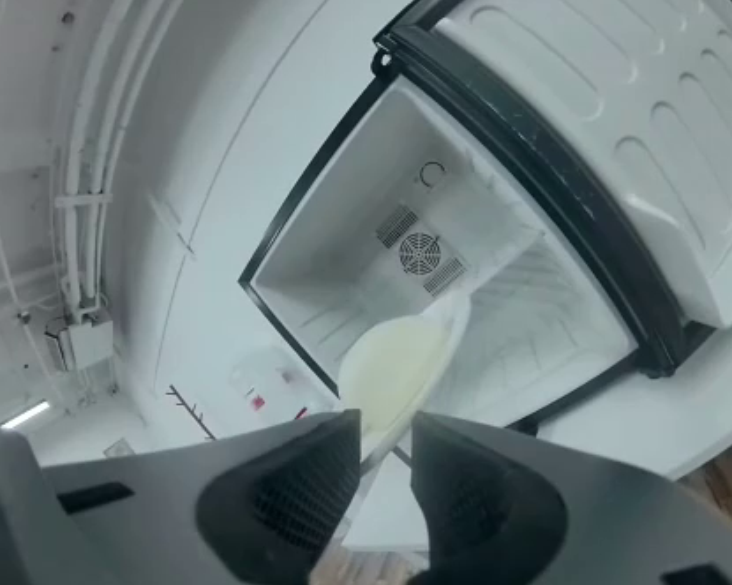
[request] I'd like to know which is nearer the camera: the open fridge at 413,208 or the spot at pixel 575,129.
[reply] The spot at pixel 575,129
[request] depth check: the spot at pixel 152,277 beyond the spot at pixel 330,154?
[reply] Yes
[request] How far from the spot at pixel 434,259 is the open fridge at 413,208? No need to be exact.
[reply] 105 mm
[request] Compute the depth of the spot at pixel 152,311 in camera coordinates. No need to be exact.
[reply] 2007 mm
[request] If I'm looking through this camera, how far away is the spot at pixel 434,259? No need to be exact.
[reply] 491 mm
